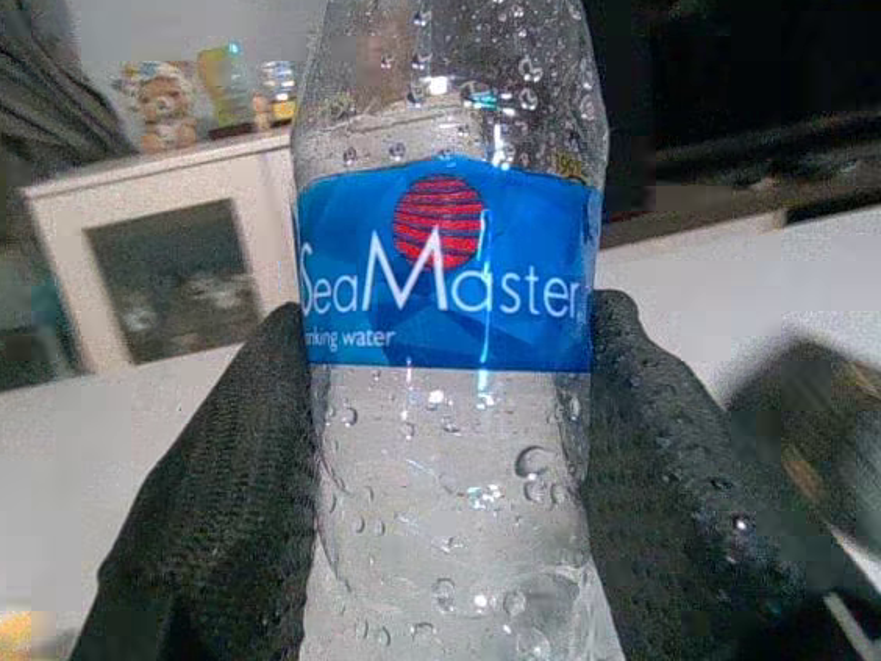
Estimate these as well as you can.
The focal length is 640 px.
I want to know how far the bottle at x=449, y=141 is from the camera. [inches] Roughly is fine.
3

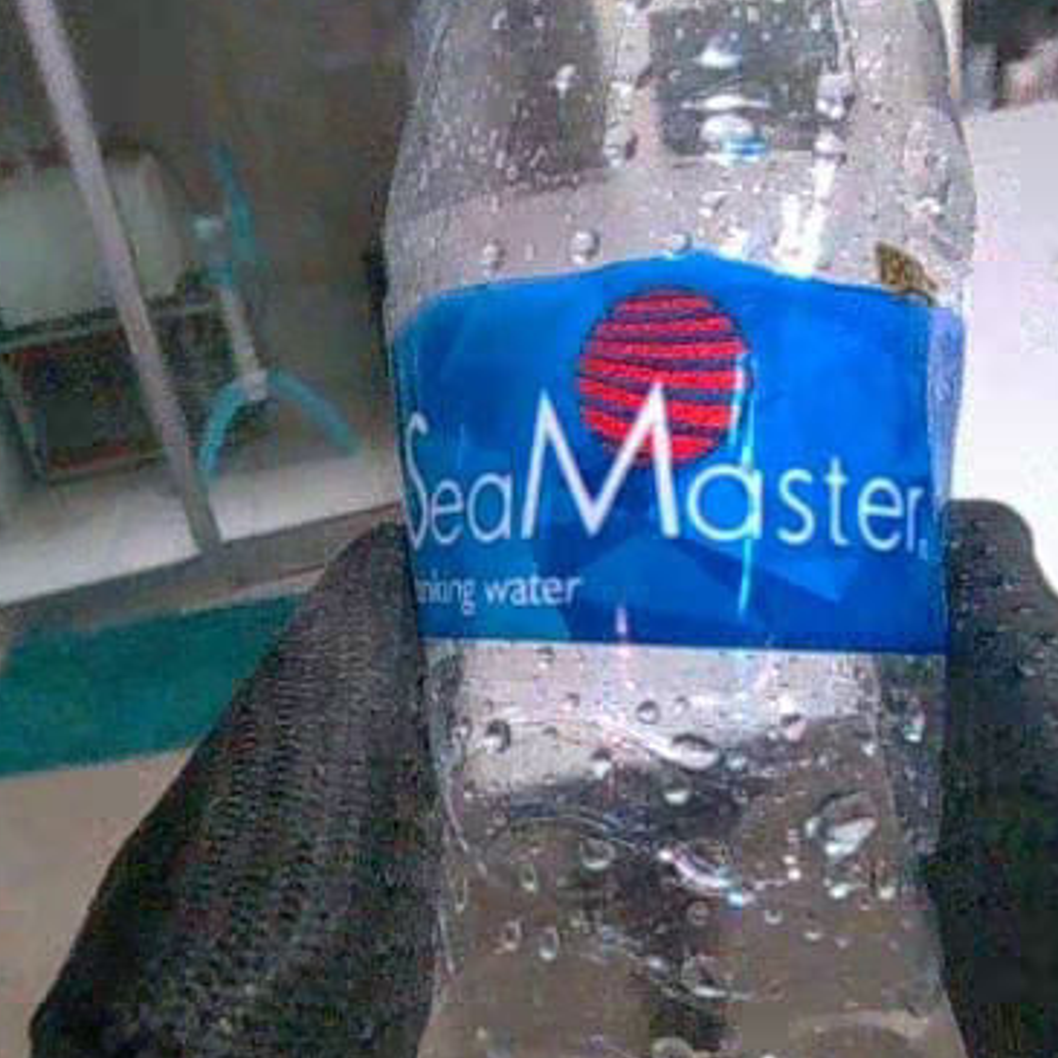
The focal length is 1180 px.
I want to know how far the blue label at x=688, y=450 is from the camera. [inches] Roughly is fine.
3

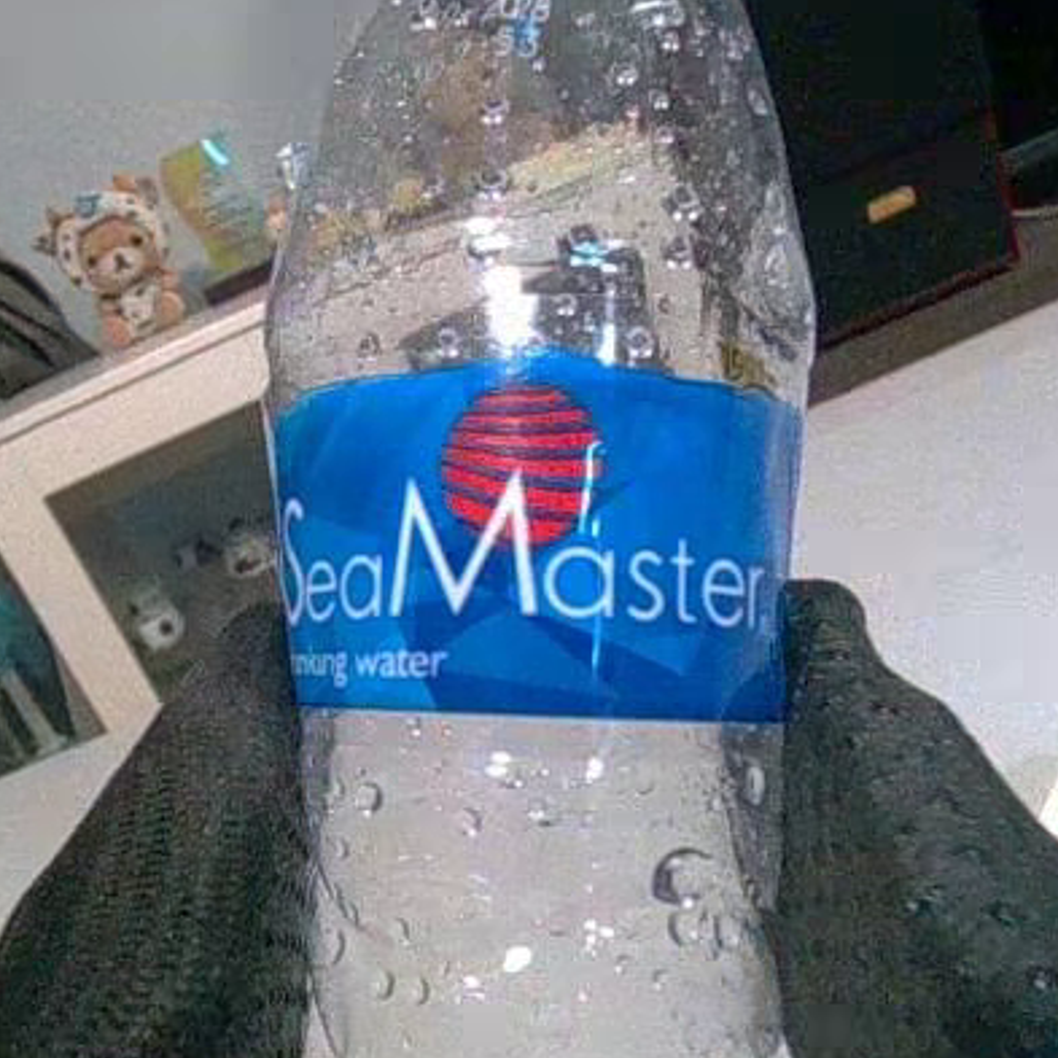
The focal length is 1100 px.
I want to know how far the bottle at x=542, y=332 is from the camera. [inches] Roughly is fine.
3

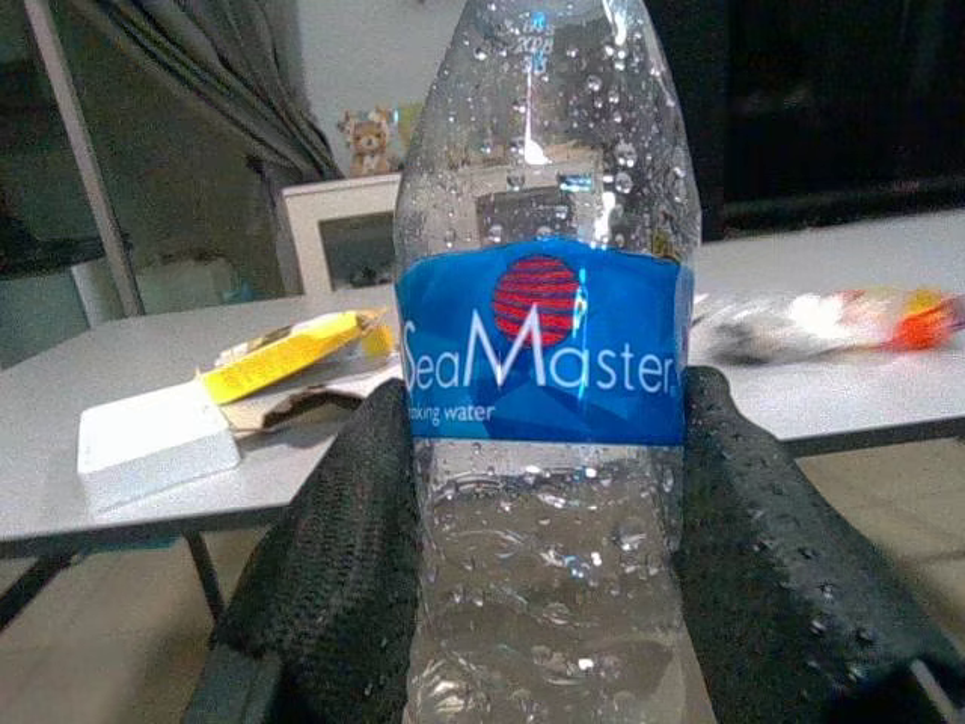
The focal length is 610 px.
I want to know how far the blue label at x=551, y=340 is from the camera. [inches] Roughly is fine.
3

